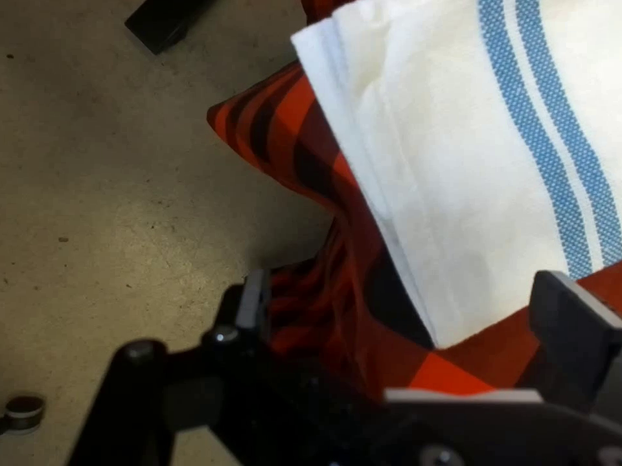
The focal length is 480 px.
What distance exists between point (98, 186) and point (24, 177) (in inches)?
4.93

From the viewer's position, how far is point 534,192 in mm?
187

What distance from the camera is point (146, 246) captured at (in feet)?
2.925

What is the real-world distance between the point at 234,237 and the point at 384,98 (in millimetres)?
759

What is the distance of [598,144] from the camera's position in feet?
0.617

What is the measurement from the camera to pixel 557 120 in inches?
7.30

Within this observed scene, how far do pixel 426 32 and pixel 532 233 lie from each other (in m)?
0.088

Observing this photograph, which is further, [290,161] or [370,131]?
[290,161]

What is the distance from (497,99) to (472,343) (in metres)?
0.100

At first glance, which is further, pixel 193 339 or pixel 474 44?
pixel 193 339

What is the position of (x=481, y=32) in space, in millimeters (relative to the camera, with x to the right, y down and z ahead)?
(63, -75, 177)

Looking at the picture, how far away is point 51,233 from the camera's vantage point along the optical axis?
2.835 feet

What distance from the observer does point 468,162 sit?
0.183 m

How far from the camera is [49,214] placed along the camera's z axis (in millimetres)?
859

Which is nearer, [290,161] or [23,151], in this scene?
[290,161]

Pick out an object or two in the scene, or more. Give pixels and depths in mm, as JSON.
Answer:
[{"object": "floor", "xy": [89, 162], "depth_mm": 856}]

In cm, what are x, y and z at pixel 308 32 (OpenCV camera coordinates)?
(-0.1, -7.5, 17.7)

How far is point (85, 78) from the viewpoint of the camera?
0.836 meters
